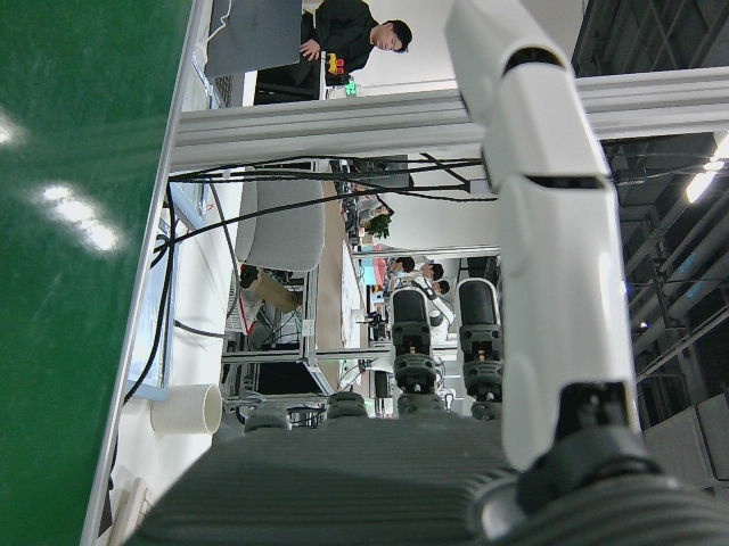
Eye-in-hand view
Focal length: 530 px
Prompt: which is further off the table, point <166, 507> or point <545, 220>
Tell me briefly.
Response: Of point <166, 507> and point <545, 220>, point <545, 220> is higher.

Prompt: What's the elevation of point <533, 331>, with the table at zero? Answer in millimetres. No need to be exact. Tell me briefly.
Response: Point <533, 331> is 177 mm above the table.

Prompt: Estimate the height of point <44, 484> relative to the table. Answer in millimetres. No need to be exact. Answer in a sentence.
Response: Relative to the table, the height of point <44, 484> is 0 mm.

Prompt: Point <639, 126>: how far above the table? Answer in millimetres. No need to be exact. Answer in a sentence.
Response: Relative to the table, the height of point <639, 126> is 409 mm.

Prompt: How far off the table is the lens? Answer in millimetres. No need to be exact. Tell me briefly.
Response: The camera is 148 mm above the table.

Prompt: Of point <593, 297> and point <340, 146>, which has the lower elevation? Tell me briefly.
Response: Of point <593, 297> and point <340, 146>, point <340, 146> is lower.

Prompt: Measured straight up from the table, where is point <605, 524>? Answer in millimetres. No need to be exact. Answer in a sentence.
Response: Relative to the table, the height of point <605, 524> is 181 mm.

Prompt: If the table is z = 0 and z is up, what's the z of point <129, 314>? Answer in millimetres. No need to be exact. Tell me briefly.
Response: Measured up from the table, point <129, 314> is at 0 mm.

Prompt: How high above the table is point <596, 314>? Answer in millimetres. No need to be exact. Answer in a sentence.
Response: Relative to the table, the height of point <596, 314> is 187 mm.

